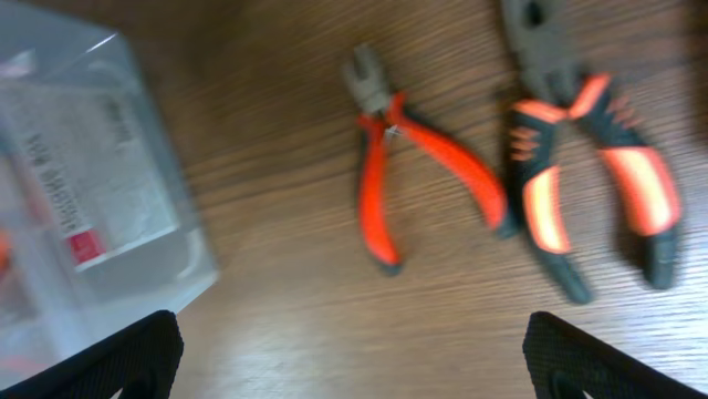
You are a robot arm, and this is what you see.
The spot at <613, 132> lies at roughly 13.7 cm from the camera.
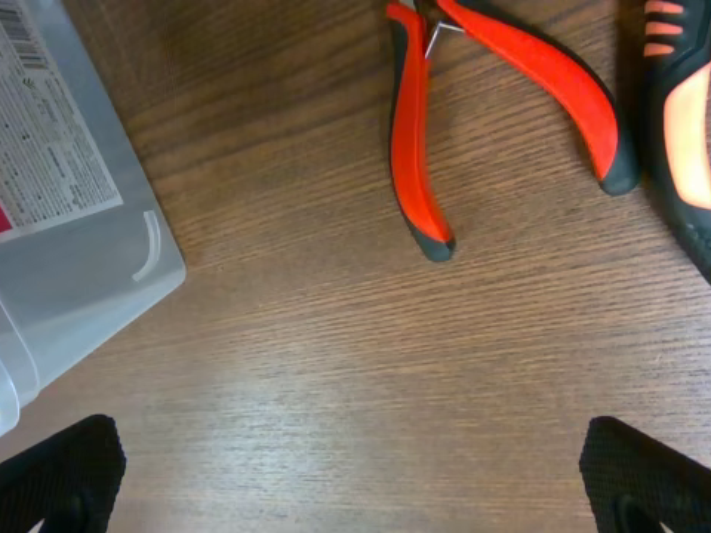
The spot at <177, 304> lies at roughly 23.6 cm from the camera.
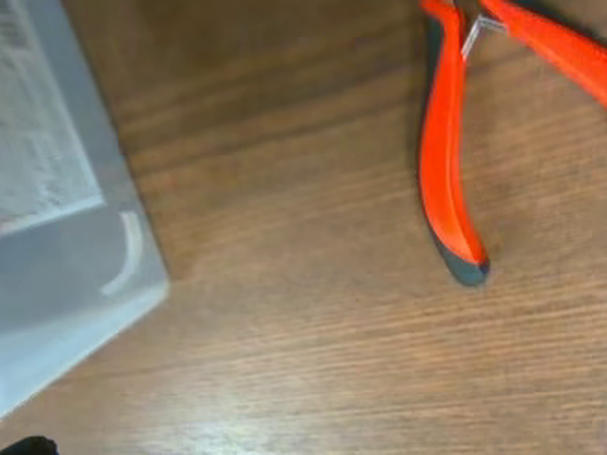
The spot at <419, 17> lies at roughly 17.3 cm from the camera.
